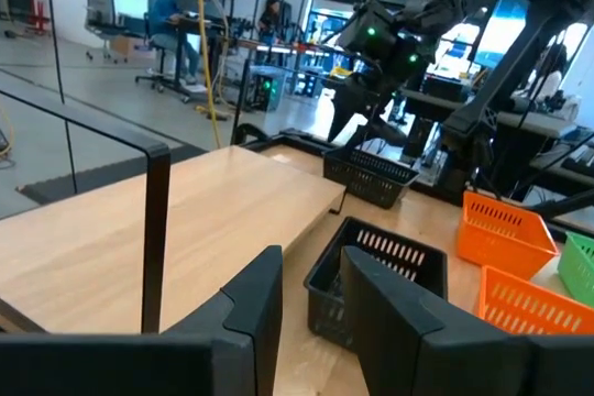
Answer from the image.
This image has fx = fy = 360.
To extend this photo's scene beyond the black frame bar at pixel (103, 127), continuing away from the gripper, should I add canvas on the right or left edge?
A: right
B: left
B
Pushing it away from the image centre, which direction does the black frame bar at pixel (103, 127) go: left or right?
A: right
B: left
B
